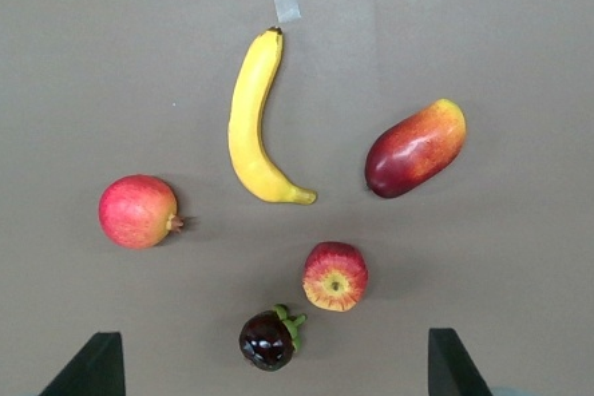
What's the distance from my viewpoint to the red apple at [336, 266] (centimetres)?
About 52.1cm
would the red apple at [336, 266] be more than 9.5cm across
No
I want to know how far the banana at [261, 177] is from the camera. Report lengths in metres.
About 0.541m
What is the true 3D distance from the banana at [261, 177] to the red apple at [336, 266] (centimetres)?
About 11.9cm
